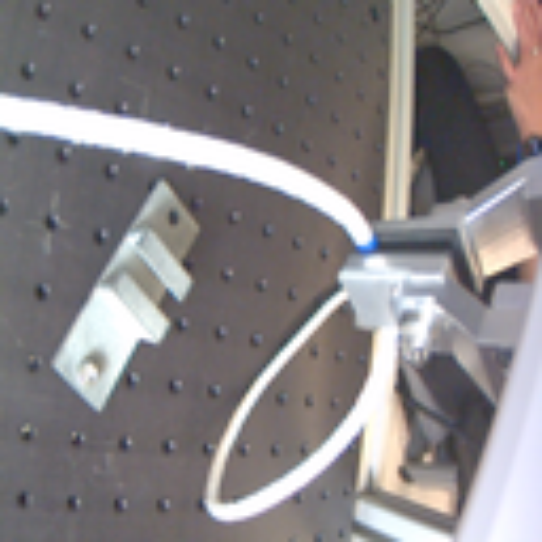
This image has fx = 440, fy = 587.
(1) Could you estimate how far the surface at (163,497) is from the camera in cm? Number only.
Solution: 21.9
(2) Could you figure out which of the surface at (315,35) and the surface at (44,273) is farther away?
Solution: surface at (315,35)
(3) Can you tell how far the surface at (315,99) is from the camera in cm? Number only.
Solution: 29.3
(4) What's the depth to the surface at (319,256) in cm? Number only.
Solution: 29.2
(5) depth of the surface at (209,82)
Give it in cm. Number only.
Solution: 24.1
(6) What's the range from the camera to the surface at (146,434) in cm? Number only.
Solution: 21.4
